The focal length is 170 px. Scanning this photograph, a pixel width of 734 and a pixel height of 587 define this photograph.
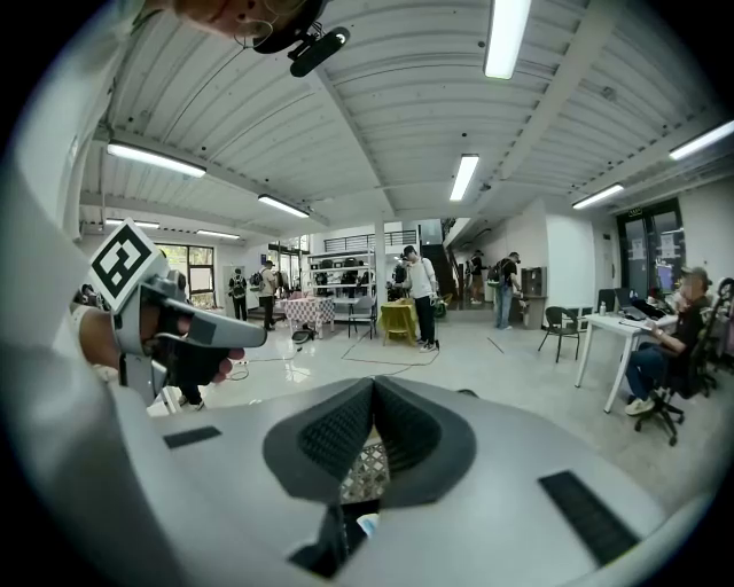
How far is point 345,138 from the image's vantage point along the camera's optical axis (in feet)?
5.57

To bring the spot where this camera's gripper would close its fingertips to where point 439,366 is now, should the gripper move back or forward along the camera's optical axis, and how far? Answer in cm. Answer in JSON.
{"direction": "forward", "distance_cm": 193.2}

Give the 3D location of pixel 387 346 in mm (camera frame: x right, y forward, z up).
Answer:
(237, 2796, -916)

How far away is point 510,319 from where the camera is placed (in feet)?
10.68

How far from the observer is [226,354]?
0.15 metres

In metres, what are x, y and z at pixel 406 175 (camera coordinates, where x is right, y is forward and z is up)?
(0.577, 2.619, 1.984)

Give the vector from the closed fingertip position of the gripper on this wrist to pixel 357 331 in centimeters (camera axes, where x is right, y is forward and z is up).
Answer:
(-32.6, 353.9, -81.0)

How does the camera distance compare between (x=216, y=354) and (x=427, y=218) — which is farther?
(x=427, y=218)

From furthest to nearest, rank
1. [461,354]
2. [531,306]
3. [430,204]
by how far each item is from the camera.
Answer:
[430,204] → [531,306] → [461,354]

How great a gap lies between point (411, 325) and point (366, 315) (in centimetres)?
104.8

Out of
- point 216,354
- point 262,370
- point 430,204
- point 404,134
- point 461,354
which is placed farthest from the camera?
point 430,204

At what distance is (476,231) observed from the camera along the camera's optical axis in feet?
15.69

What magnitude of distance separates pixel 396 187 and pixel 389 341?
289.9 cm

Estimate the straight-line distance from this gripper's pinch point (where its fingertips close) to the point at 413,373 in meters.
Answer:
2.12

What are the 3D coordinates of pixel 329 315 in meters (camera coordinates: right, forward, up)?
(-0.892, 3.509, -0.501)

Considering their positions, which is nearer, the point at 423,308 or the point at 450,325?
the point at 423,308

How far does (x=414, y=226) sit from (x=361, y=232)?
1688mm

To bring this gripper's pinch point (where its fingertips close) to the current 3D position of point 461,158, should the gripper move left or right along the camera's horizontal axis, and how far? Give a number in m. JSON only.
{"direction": "right", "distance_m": 1.010}

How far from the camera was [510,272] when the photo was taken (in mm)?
2926

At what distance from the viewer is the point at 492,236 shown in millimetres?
4487

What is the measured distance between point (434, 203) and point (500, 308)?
2761 mm

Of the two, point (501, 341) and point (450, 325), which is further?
point (450, 325)

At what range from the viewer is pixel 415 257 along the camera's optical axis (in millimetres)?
2529

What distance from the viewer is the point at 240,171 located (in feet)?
6.36

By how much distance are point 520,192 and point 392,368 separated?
13.097 ft

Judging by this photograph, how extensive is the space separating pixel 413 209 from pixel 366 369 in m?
3.78

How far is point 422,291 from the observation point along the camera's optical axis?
248.6 cm
